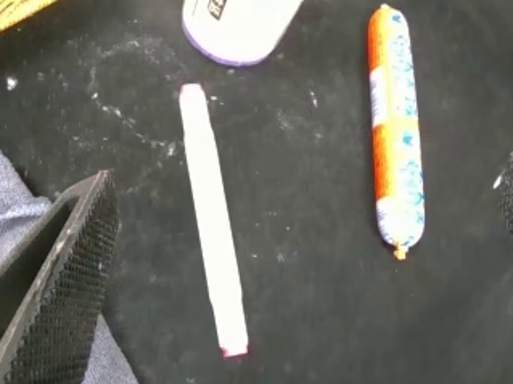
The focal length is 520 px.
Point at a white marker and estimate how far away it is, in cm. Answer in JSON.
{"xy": [200, 142], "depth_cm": 29.4}
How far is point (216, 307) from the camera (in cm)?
27.2
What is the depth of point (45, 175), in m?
0.269
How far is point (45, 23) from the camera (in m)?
0.295
